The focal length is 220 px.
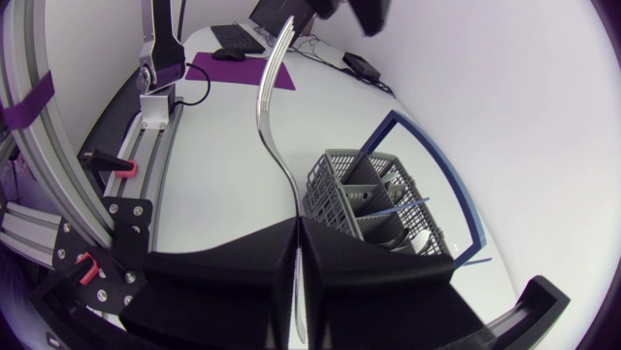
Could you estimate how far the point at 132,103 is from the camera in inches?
52.32

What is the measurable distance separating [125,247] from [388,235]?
1.091ft

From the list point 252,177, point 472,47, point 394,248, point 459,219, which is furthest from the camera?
point 472,47

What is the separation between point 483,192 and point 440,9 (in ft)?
2.617

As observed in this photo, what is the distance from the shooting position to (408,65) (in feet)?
2.948

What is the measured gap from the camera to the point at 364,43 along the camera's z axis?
121.1 centimetres

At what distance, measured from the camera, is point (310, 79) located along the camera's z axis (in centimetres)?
79.4

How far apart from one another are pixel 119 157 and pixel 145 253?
208mm

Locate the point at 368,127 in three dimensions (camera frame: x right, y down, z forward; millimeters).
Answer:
(209, -113, 665)

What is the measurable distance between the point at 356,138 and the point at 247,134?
0.298 metres

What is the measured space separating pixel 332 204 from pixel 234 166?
20.4cm

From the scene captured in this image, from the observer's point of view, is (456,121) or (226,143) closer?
(226,143)

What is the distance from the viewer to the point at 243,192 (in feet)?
1.189

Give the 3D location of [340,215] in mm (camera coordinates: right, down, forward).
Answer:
(47, 63, 265)

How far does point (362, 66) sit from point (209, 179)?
0.960 metres

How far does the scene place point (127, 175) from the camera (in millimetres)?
251

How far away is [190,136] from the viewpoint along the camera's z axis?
1.342 ft

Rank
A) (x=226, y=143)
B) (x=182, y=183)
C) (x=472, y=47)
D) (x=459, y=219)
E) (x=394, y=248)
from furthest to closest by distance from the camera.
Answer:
(x=472, y=47)
(x=459, y=219)
(x=226, y=143)
(x=182, y=183)
(x=394, y=248)

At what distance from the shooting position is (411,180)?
0.339m

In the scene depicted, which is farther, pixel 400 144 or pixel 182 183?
pixel 400 144

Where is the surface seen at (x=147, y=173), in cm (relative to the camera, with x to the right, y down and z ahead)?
(-23.7, 1.5, 27.9)

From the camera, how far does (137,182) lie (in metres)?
0.257

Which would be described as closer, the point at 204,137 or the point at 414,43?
the point at 204,137
